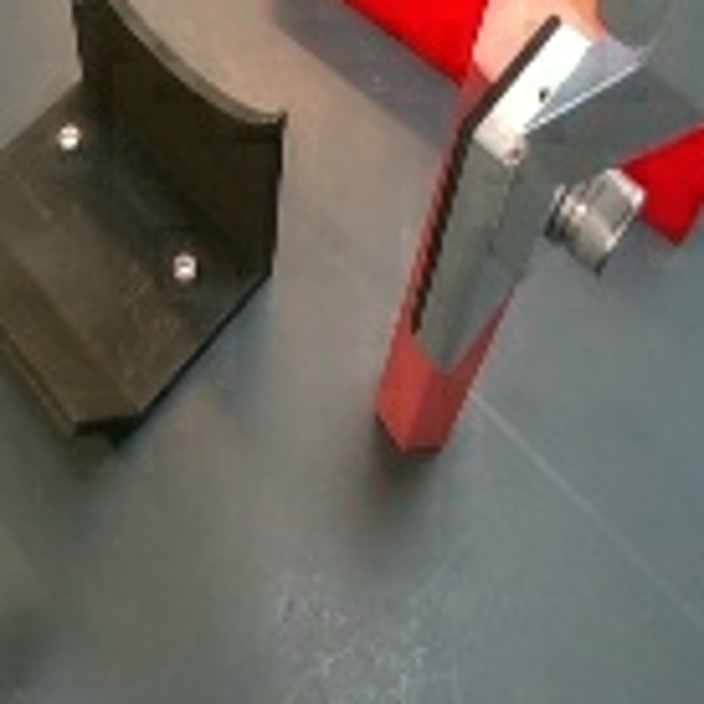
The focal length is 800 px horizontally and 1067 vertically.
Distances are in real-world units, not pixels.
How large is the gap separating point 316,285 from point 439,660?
12.2 centimetres

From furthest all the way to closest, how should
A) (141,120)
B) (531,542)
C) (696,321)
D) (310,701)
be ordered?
1. (696,321)
2. (141,120)
3. (531,542)
4. (310,701)

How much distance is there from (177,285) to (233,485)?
6.8 centimetres

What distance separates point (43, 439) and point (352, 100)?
0.189 metres

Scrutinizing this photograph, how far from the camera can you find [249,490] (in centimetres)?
30.4

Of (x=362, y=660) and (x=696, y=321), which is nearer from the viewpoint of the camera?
(x=362, y=660)

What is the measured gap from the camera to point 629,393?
346mm

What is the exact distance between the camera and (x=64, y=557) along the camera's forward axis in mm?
283

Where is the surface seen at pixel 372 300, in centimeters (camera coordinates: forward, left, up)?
(34.5, -0.8, 1.7)

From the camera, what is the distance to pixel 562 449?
1.087 ft

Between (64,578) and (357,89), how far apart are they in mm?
219

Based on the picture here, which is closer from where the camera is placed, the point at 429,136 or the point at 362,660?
the point at 362,660

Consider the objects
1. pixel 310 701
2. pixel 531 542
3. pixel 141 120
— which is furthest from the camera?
pixel 141 120

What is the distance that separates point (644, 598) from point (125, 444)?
0.195 metres

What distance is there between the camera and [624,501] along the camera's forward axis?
32.7cm

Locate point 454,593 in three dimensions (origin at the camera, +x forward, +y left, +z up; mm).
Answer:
(303, -35, -64)

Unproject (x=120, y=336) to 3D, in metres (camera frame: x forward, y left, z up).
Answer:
(0.313, 0.093, 0.004)

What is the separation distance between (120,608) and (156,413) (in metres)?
0.059

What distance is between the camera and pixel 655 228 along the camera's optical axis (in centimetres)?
38.1

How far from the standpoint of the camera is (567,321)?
14.01 inches

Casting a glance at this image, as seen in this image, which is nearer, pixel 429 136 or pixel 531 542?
pixel 531 542

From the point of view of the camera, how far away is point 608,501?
1.069 ft

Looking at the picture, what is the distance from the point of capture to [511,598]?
1.001 feet
